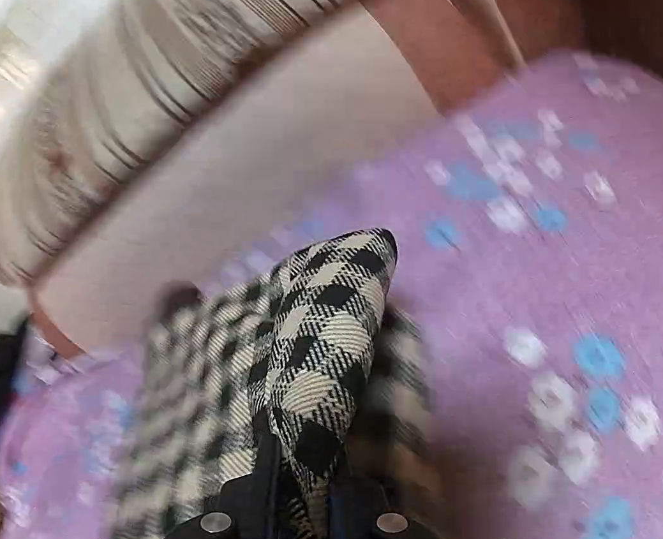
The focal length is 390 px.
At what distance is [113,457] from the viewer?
1.095ft

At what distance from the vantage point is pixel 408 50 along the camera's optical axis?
371 mm

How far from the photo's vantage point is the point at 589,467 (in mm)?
127

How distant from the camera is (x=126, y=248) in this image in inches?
18.05

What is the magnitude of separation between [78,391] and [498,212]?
2.007 ft

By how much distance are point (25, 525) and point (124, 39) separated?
0.69m

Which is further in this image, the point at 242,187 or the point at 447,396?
the point at 242,187

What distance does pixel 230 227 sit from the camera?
450 mm

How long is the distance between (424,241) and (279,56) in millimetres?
256

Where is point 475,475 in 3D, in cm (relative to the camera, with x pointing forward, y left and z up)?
(15.5, -6.9, -9.1)

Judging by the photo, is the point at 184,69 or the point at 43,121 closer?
the point at 184,69

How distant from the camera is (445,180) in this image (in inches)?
12.20

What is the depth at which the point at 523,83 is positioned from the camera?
355 mm

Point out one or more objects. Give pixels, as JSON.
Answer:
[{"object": "checked garment", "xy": [323, 337]}]

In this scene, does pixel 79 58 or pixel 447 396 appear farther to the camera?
pixel 79 58

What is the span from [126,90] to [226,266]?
247 mm

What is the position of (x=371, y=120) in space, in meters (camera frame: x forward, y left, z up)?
(0.400, -0.044, 0.161)

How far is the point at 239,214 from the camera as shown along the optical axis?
0.44 m
